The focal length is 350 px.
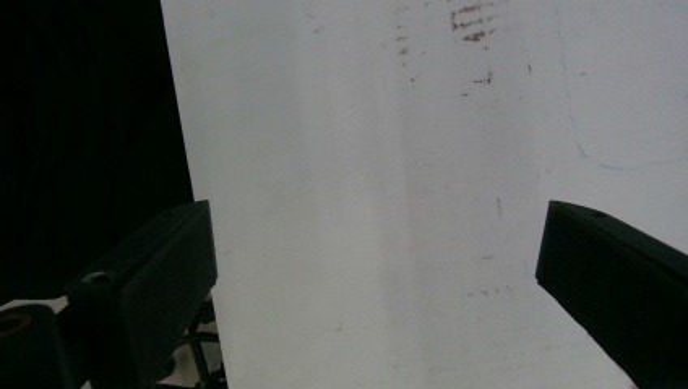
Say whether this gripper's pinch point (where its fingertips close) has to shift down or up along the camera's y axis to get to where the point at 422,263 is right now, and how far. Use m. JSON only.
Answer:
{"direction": "down", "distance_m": 0.048}

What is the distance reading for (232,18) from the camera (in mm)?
278

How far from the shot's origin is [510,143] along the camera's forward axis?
10.52 inches

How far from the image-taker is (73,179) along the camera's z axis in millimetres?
357

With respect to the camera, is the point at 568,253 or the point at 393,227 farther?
the point at 393,227

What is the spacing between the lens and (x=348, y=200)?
0.911 ft

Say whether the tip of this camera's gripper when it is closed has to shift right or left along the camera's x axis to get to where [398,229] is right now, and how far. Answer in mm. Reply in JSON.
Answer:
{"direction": "right", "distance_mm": 34}

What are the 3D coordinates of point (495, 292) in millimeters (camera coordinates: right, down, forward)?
(118, 77, 273)

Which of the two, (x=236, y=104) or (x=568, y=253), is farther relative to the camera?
(x=236, y=104)

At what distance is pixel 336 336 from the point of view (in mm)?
283

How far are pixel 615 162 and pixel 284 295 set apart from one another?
0.27 metres

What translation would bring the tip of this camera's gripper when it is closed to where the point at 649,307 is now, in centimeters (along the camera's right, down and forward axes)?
(4.9, 1.5, -4.7)

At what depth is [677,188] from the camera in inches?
10.26

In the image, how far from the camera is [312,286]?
282mm

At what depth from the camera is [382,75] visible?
10.69 inches

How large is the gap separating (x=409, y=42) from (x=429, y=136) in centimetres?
7.3

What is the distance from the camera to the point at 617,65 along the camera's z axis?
0.26 meters

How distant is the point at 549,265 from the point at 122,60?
458 mm

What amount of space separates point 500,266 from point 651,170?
131mm

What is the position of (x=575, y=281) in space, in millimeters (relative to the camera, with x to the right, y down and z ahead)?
(56, 21, 85)

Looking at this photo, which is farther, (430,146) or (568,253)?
(430,146)

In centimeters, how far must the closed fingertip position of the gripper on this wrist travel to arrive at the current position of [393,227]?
16.8

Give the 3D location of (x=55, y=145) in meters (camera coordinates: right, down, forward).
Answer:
(-0.287, -0.049, 0.350)

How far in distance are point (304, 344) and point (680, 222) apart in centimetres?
30.1

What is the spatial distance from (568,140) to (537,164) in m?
0.03
